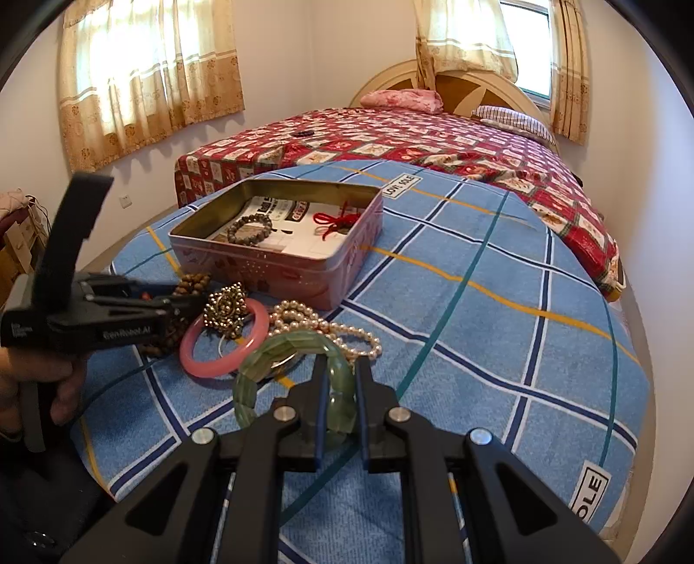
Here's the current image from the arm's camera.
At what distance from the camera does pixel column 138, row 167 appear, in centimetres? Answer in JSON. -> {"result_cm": 133.6}
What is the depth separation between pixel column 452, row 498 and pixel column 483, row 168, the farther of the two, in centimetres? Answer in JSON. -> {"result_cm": 41.3}
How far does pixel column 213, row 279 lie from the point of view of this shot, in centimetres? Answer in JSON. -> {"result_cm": 24.5}
